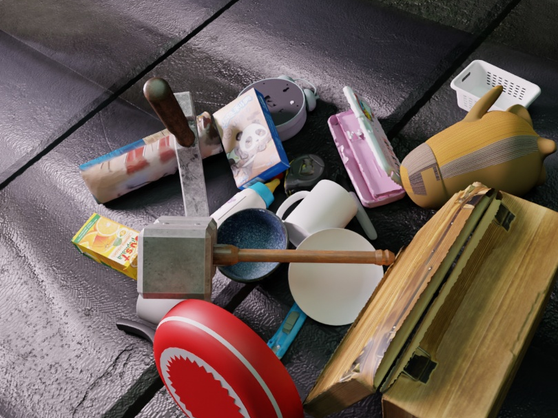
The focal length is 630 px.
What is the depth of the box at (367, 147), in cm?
100.0
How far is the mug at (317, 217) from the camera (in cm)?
94.7
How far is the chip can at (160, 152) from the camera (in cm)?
105.1
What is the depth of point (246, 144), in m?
1.009
